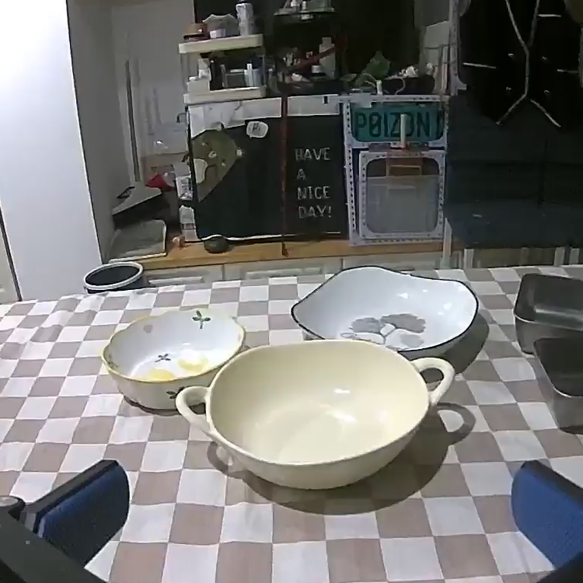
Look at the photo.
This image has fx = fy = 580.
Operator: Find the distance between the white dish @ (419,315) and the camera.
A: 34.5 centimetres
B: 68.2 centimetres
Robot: B
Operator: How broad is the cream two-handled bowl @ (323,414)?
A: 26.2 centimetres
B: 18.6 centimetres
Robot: B
